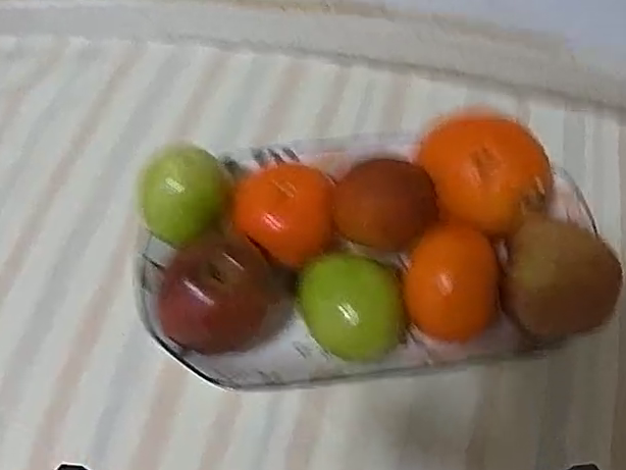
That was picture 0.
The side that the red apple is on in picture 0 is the left.
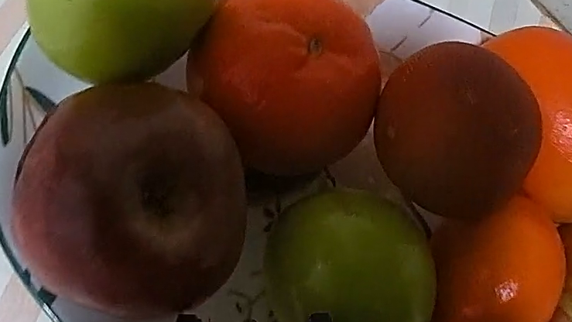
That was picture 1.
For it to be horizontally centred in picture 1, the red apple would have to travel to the right.
